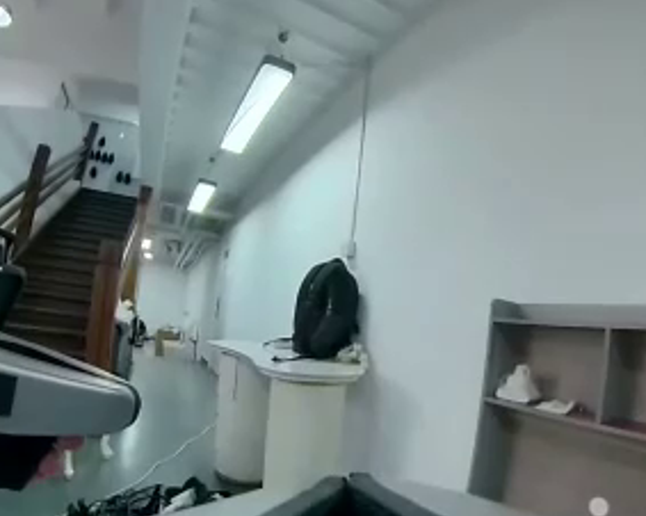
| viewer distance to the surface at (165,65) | 2.05 metres. |
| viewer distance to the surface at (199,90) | 2.64 metres. |
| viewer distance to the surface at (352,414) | 1.56 metres. |
